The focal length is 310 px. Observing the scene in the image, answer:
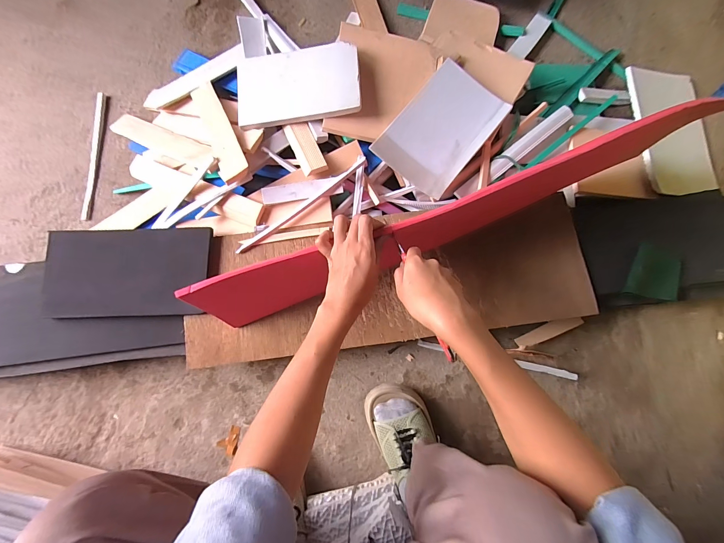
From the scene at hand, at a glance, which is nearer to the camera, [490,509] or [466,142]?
[490,509]

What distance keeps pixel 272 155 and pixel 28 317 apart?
19.98 inches

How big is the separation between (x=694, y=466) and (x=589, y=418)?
19.1 cm

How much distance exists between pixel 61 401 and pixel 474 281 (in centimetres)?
78.9

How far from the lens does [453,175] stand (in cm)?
56.0

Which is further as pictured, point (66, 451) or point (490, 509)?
point (66, 451)

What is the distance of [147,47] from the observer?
2.342 ft

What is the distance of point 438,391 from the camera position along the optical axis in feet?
1.925

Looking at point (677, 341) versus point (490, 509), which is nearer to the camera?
point (490, 509)

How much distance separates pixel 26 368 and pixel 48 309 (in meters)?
0.111

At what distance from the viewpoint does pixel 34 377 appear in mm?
587

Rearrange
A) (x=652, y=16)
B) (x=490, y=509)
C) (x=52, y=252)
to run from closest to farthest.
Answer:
(x=490, y=509) < (x=52, y=252) < (x=652, y=16)

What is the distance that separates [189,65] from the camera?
27.36 inches

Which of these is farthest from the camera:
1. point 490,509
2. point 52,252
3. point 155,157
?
point 155,157

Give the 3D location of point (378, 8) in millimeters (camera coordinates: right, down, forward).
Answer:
(37, -590, 707)

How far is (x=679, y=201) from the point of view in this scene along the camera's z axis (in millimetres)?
544

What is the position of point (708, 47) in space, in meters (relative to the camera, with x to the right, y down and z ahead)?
(0.805, -0.521, 0.732)

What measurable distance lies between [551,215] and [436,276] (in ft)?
1.171

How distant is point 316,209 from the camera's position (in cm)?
56.9

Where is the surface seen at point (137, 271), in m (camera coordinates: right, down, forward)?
(-0.388, 0.000, 0.545)

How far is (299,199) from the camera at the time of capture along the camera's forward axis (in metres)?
0.567

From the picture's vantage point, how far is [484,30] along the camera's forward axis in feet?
2.215

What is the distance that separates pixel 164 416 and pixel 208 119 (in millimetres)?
558
